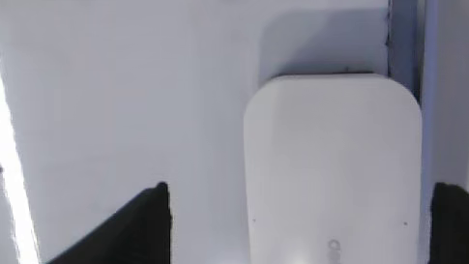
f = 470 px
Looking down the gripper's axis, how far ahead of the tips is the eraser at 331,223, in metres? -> The eraser at 331,223: 0.039 m.
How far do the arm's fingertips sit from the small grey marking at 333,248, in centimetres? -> I estimate 5.7 cm.
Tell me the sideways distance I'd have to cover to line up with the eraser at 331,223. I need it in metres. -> 0.012 m to the right to line up with the eraser at 331,223.
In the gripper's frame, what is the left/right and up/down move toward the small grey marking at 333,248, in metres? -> Aligning the claw with the small grey marking at 333,248 in the gripper's frame takes 0.013 m to the right and 0.041 m down.
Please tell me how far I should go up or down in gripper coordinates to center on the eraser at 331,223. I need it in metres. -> For the arm to point straight at the eraser at 331,223, its up/down shift in gripper coordinates is 0.031 m down.
